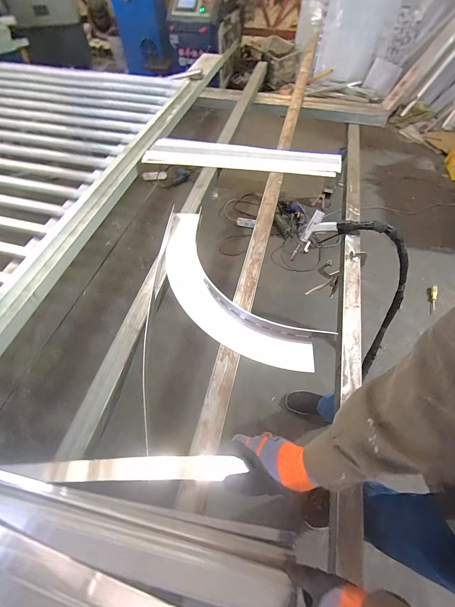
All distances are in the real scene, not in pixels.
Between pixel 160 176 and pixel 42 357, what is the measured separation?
1.43 m

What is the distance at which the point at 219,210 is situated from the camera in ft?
6.35

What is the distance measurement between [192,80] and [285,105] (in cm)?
55.2

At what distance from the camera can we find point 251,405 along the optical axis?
125.2 centimetres

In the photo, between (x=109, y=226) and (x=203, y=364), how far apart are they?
1.12m

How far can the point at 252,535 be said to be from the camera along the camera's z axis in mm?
508

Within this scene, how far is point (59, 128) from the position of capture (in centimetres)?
128.5

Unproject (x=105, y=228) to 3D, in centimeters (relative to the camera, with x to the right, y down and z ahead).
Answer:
(-79.0, -48.4, 178.2)

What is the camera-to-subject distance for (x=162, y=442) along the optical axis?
3.710 ft

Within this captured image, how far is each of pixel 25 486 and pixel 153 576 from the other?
0.30m

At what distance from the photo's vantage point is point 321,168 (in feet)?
3.60

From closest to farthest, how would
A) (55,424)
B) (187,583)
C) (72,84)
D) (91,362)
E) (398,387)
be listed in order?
(398,387) → (187,583) → (55,424) → (91,362) → (72,84)

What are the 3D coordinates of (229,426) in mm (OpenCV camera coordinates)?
(10, 539, 1204)

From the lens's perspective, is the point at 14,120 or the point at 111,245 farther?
the point at 111,245

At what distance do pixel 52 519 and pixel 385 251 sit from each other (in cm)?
183.5

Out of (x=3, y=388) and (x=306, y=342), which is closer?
(x=306, y=342)

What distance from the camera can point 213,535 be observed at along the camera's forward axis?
504mm

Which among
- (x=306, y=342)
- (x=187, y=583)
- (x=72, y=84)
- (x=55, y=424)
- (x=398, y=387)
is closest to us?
(x=398, y=387)

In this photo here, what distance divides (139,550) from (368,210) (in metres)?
2.14

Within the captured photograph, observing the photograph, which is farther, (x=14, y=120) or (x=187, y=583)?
(x=14, y=120)

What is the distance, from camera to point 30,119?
1306 millimetres

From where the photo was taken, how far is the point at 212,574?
466mm

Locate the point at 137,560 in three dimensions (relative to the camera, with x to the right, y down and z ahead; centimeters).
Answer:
(-15.5, 44.0, 47.3)
